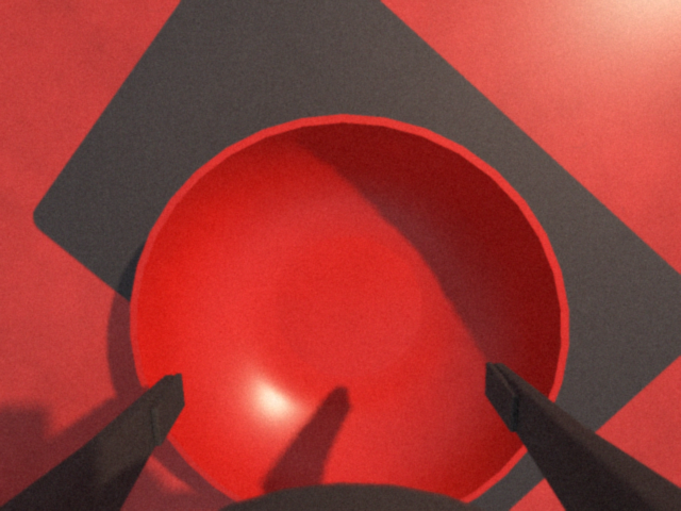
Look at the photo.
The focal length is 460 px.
Which would the camera see as farther away: the point at (x=96, y=456) or the bowl at (x=347, y=310)?
1. the point at (x=96, y=456) 2. the bowl at (x=347, y=310)
-> 2
What depth does the camera see the point at (x=129, y=131) at?
1. 23.3 centimetres 2. 11.8 centimetres 3. 46.4 centimetres 4. 92.1 centimetres
-> 1
Looking at this photo, what's the depth of the point at (x=360, y=432)?
1. 8.5 centimetres 2. 14.3 centimetres 3. 40.0 centimetres 4. 23.9 centimetres
-> 4
Could you estimate how far the point at (x=389, y=202) is from the camera?
1. 22.1 centimetres 2. 10.8 centimetres 3. 2.6 centimetres 4. 5.3 centimetres
-> 1
I'm wondering how far the point at (x=555, y=77) is from the bowl at (x=347, y=310).
1. 29.3 centimetres 2. 7.9 centimetres 3. 56.5 centimetres 4. 15.2 centimetres
-> 4
What's the depth to the point at (x=555, y=77)?
1. 12.8 centimetres 2. 21.8 centimetres 3. 7.5 centimetres
-> 2
